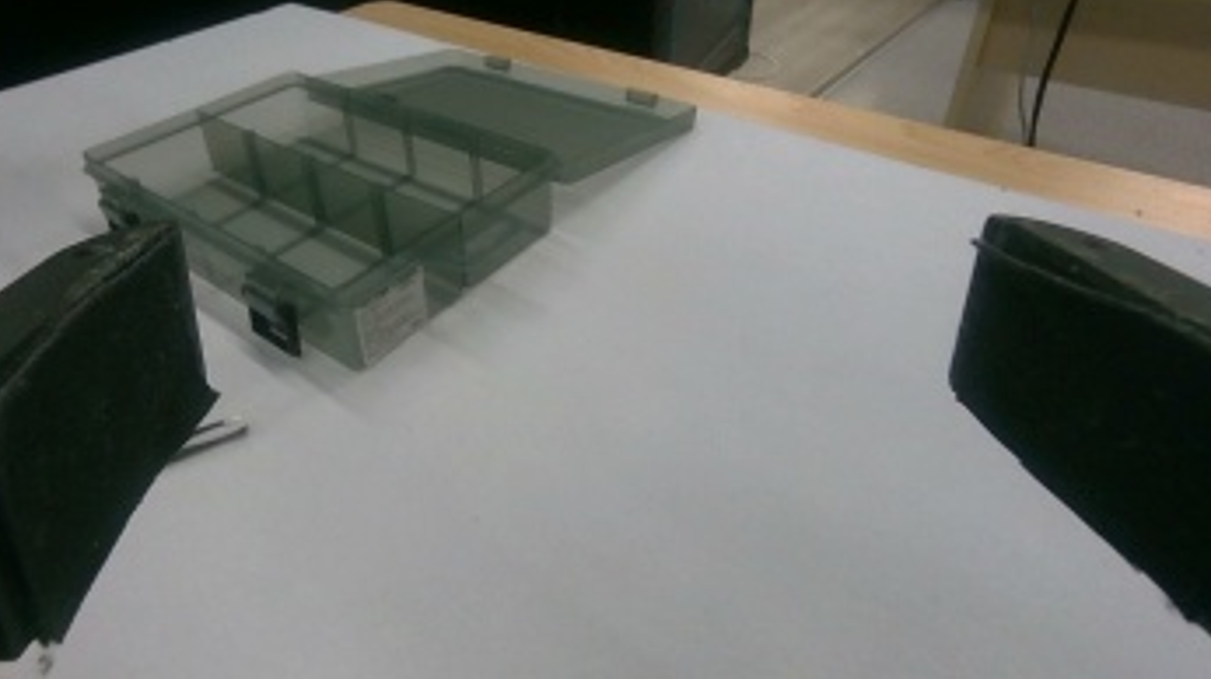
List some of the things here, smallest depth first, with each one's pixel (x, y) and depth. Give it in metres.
small metal rod: [225, 428], 0.269 m
translucent gray plastic box: [341, 218], 0.370 m

